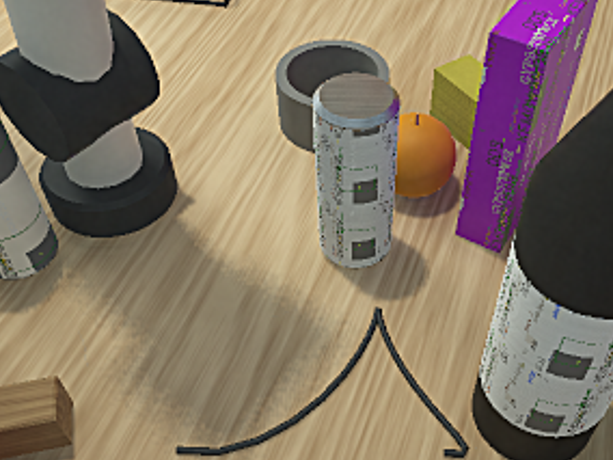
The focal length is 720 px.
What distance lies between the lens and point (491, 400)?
392mm

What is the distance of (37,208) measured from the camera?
1.664 ft

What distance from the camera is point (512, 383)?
1.188ft

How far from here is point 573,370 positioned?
0.33 m

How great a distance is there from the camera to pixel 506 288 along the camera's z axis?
34.2 cm

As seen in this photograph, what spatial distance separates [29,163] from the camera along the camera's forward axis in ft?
2.00

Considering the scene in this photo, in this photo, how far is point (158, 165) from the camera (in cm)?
55.0

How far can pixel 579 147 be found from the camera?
27.4 centimetres
